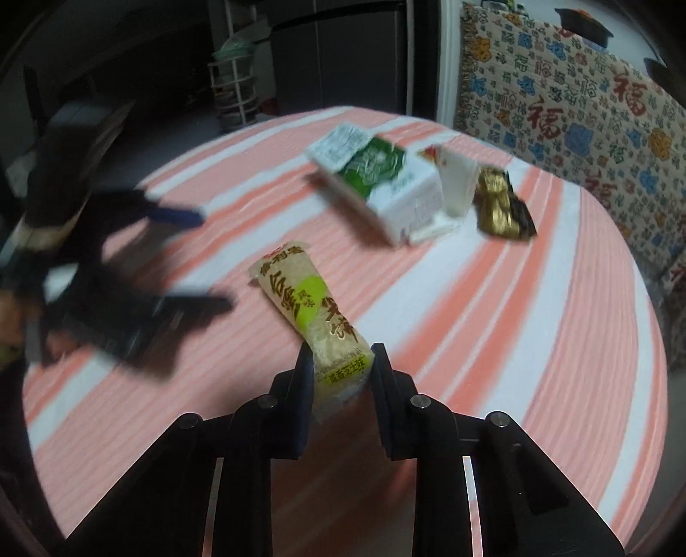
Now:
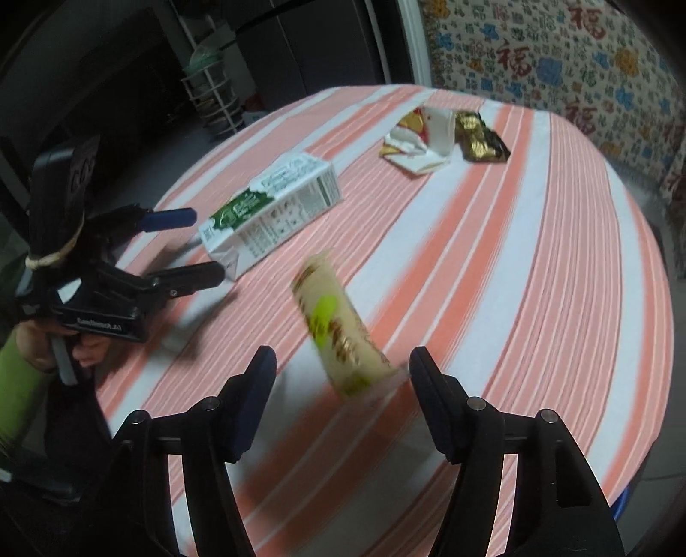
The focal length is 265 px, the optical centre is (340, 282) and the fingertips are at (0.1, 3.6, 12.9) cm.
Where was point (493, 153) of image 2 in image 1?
[516, 230]
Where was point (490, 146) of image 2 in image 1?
[514, 220]
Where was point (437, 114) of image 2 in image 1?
[457, 162]
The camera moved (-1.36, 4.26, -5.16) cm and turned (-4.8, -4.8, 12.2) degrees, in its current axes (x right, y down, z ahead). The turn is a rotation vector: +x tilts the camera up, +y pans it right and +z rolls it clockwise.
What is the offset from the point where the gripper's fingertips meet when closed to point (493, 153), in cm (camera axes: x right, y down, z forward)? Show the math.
In image 1: (516, 230)
Lens distortion: too large to triangulate
Depth: about 20.2 cm
Right of the camera: about 14.8 cm
Down from the camera: about -12.5 cm
From the fingertips = (right, down, depth) - fingertips = (14.8, -12.5, 20.2) - (0.1, 3.6, 12.9) = (14.7, -16.1, 7.3) cm
Between the fingers? no
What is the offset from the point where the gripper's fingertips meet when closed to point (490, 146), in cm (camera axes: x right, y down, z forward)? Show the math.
In image 1: (514, 220)
Lens distortion: too large to triangulate
Depth: about 20.3 cm
Right of the camera: about 14.7 cm
Down from the camera: about -13.3 cm
From the fingertips = (right, down, depth) - fingertips = (14.7, -13.3, 20.3) - (0.1, 3.6, 12.9) = (14.6, -16.9, 7.4) cm
Between the fingers? no
